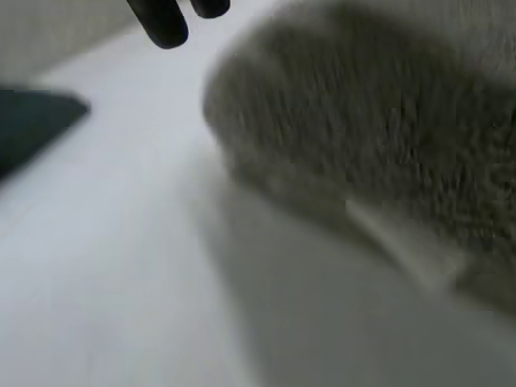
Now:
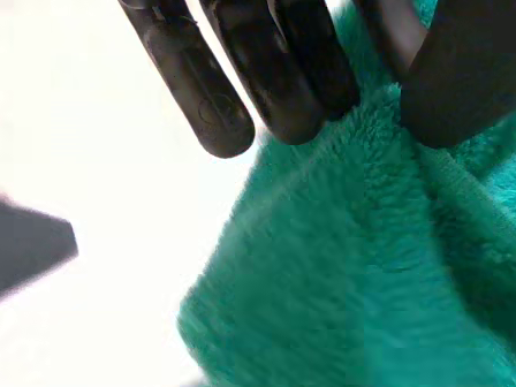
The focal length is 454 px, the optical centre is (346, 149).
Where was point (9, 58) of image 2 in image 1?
out of view
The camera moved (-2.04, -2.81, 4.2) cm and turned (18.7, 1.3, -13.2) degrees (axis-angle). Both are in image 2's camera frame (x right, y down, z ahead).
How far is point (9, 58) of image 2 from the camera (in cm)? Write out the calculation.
Match in image 1: out of view, so can't triangulate
Depth ≈ 49.6 cm
